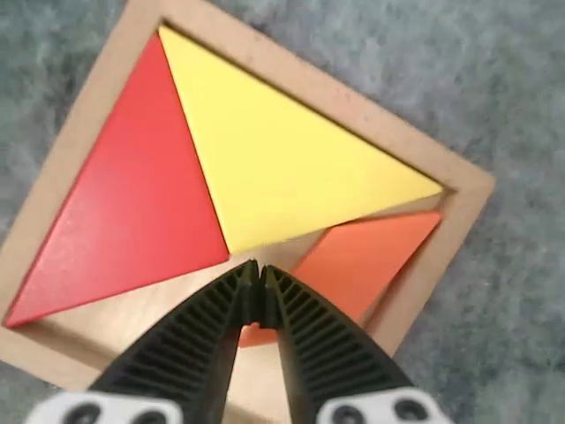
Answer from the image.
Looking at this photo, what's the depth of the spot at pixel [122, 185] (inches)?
It's roughly 5.0 inches from the lens.

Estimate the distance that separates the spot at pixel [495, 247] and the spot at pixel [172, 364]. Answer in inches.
roughly 4.5 inches

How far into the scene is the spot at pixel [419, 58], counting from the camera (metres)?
It's 0.134 metres away.

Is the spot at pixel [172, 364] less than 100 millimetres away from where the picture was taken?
Yes

